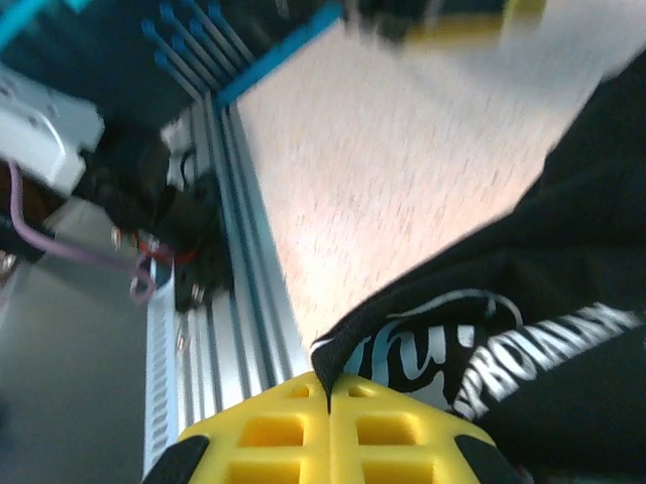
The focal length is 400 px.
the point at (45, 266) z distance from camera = 25.6 inches.
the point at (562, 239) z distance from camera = 7.6 inches.
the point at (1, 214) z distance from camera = 23.9 inches.
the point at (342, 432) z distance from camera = 2.5 inches.
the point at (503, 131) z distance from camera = 12.2 inches.
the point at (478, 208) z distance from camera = 11.3 inches.
